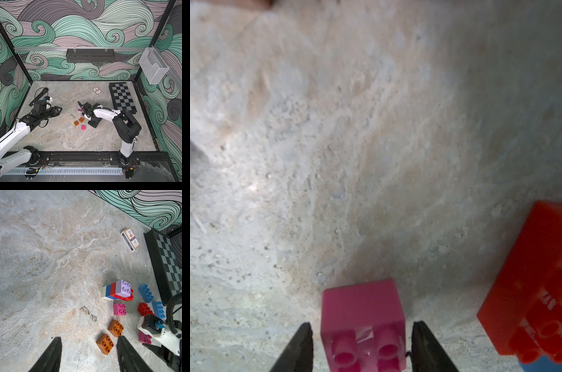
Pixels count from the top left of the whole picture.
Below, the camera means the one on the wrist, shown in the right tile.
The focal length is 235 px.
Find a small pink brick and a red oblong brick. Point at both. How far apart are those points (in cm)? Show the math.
Small pink brick: at (361, 307), depth: about 8.9 cm
Red oblong brick: at (553, 268), depth: about 8.4 cm
Gap in the image plane: about 7.0 cm
Depth gap = 8.9 - 8.4 = 0.5 cm
Total distance = sqrt(gap in the image plane^2 + depth gap^2) = sqrt(7.0^2 + 0.5^2) = 7.0 cm
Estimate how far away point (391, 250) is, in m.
0.094
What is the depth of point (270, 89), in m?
0.065
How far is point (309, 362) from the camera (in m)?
0.093
